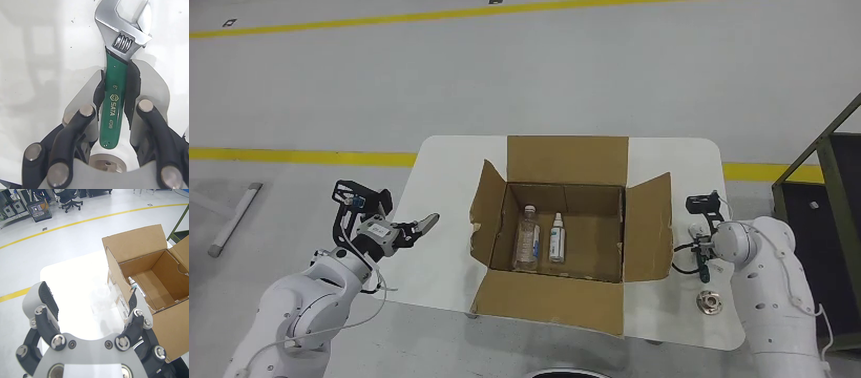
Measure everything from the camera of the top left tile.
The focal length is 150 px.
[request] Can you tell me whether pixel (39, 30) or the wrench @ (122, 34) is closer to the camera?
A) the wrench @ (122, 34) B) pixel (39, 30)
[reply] A
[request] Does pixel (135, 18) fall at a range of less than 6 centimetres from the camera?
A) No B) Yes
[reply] A
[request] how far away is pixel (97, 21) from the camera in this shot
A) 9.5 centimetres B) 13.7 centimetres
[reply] A
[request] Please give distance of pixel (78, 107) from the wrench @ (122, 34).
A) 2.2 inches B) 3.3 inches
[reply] A
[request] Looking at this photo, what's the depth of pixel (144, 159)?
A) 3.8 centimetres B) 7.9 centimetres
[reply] B
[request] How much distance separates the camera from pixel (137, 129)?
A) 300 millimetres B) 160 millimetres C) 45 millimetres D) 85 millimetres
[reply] D
